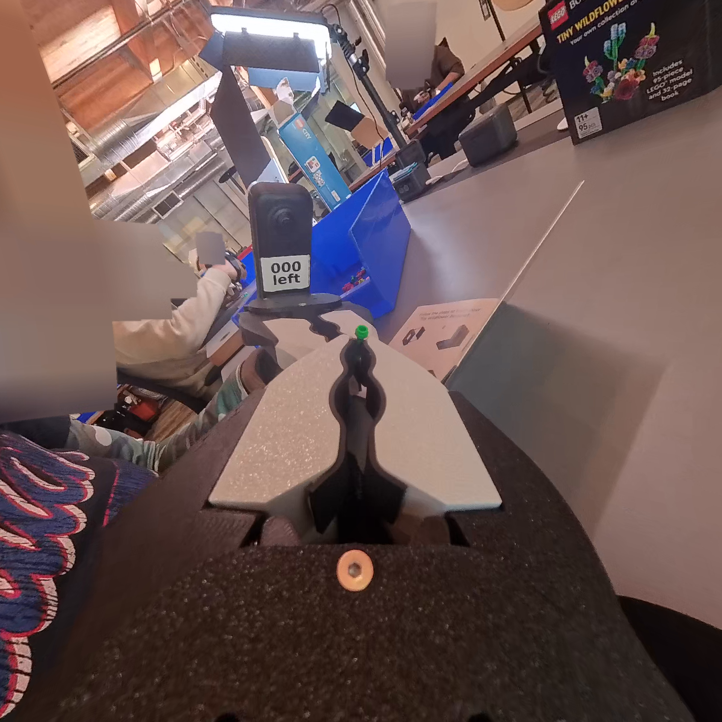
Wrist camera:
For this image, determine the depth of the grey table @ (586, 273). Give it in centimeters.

21.0

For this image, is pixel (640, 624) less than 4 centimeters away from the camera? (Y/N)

N

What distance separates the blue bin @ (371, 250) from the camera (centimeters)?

33.8

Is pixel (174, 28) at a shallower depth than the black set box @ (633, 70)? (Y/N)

N

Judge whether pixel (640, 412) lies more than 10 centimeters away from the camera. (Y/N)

Y

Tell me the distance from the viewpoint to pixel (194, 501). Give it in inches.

2.5

